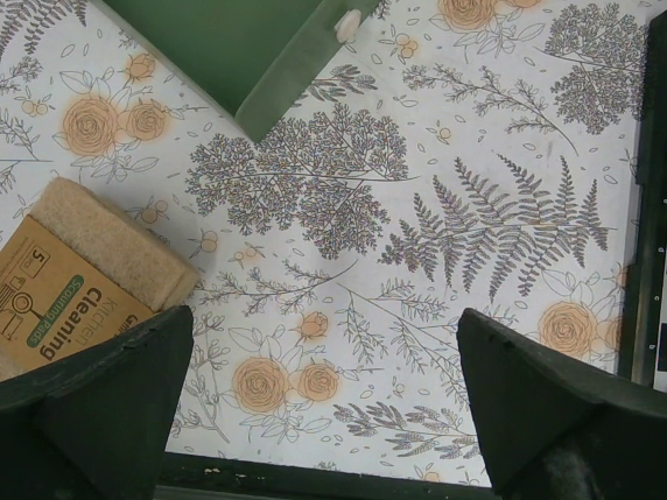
Q: How far away from the viewer does the spot at (x=125, y=222) sit?
A: Roughly 0.271 meters.
Q: depth of the spot at (x=515, y=30)
A: 0.317 meters or so.
Q: How far apart are the spot at (x=515, y=30) and the spot at (x=433, y=85) in real space, point to point?
A: roughly 0.069 meters
Q: camera to the spot at (x=485, y=99) distance pls
A: I'd say 0.316 meters.
